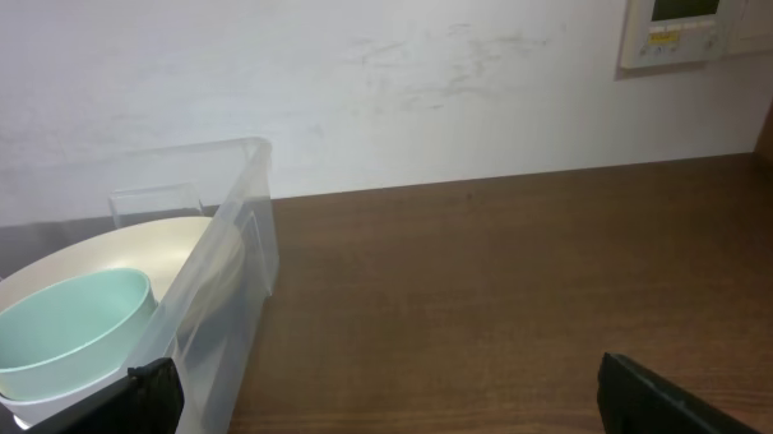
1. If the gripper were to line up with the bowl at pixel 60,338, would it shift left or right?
left
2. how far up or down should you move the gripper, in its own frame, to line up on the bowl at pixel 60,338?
3.0in down.
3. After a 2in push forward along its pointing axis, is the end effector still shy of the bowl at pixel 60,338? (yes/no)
Yes.
